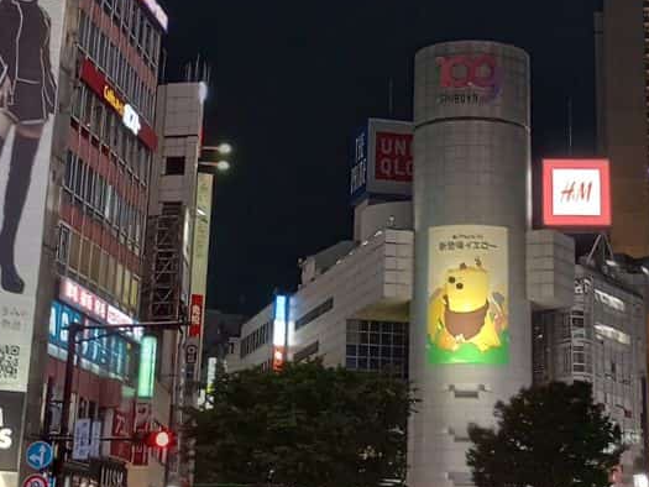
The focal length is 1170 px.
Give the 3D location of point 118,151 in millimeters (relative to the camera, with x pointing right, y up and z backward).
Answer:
(-11235, 5016, -64626)

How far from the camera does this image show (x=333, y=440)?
2301 inches

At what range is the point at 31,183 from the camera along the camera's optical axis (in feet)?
174

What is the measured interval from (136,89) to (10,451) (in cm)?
2483

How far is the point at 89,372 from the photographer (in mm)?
59124

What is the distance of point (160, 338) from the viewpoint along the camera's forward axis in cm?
7140

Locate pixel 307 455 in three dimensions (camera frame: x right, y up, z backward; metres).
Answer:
(-0.84, -10.43, -57.35)

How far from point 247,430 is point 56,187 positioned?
1527 centimetres

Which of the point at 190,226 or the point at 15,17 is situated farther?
the point at 190,226

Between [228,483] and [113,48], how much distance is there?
24.0 meters

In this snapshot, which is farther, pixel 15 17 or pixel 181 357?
pixel 181 357

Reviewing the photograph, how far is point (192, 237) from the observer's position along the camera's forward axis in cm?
7587

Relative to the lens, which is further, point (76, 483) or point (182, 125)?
point (182, 125)

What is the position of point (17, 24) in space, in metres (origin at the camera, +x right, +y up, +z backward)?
(-13.86, 9.94, -54.07)

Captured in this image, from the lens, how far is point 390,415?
204ft

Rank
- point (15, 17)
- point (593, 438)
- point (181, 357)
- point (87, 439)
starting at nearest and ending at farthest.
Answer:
1. point (87, 439)
2. point (15, 17)
3. point (593, 438)
4. point (181, 357)

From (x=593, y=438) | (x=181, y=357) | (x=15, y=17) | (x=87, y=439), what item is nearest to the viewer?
(x=87, y=439)

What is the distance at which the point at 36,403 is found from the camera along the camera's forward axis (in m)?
51.5

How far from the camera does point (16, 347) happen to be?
5111 centimetres

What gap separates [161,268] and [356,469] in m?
18.4

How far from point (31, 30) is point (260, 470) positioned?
2345cm

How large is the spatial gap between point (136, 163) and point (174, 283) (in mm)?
7360

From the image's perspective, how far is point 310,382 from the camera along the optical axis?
2359 inches
